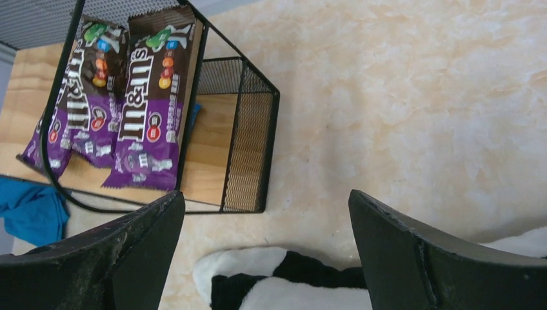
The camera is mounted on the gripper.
### The surface at (264,276) vs the surface at (272,185): is the first one farther from the camera?
(A) No
(B) Yes
A

### How far away does the surface at (478,174) sit from the point where this was shot?
(A) 47.8 centimetres
(B) 26.9 centimetres
B

### For the surface at (146,73) and the surface at (342,212), which is farther from the camera?
(A) the surface at (342,212)
(B) the surface at (146,73)
A

### the depth at the surface at (262,66)?
(A) 21.7 centimetres
(B) 12.1 centimetres
(C) 39.0 centimetres
(D) 70.0 centimetres
C

